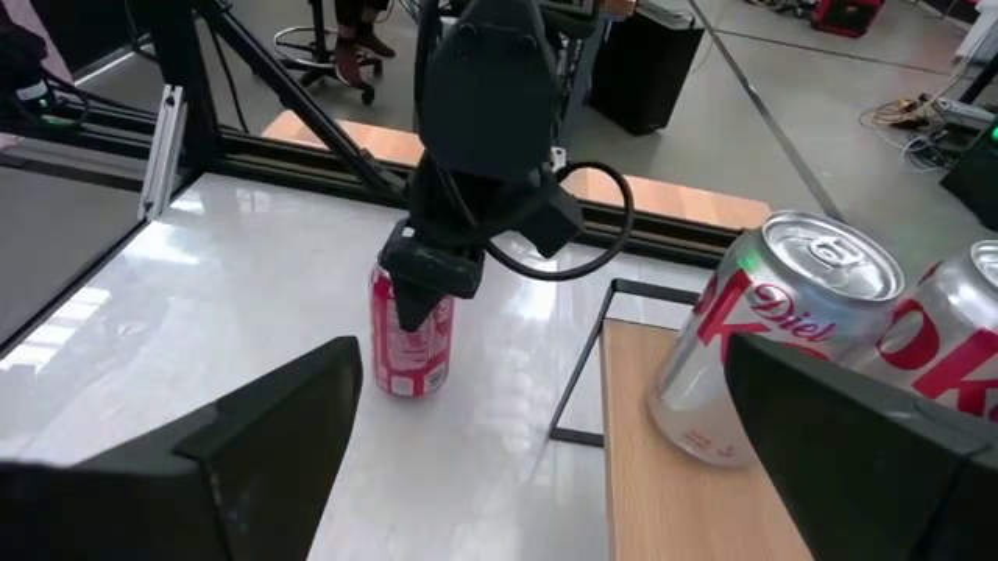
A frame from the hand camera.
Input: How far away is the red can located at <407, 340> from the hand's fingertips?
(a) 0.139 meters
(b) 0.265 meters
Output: b
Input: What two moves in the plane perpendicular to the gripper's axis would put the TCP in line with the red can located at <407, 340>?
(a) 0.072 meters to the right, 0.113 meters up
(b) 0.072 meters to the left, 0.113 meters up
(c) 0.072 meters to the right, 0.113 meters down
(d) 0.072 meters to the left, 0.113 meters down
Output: d
